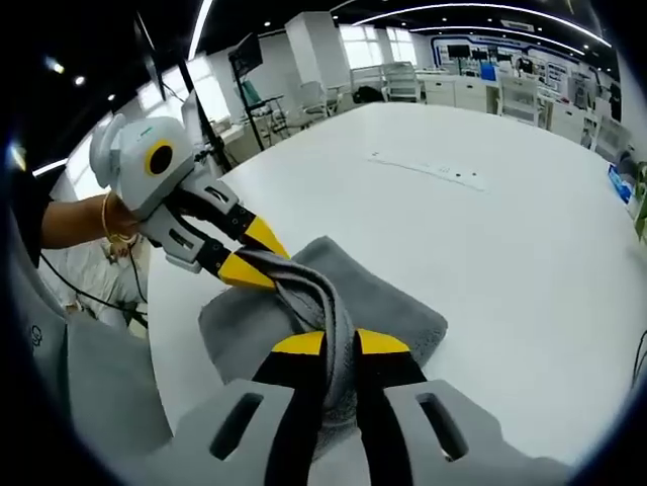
**What distance is point 192,303 from the camera at?**
269 millimeters.

**I want to know how far point 264,136 is from the camera.**
That's 2155 millimeters.

**closest to cam between point 215,104 and point 218,185?**
Closer: point 218,185

**Need depth of point 493,272 from the camera.**
Roughly 184 millimeters.

**Which of point 218,214 and point 368,346 is at the front, depth-wise?**
Point 368,346 is closest.

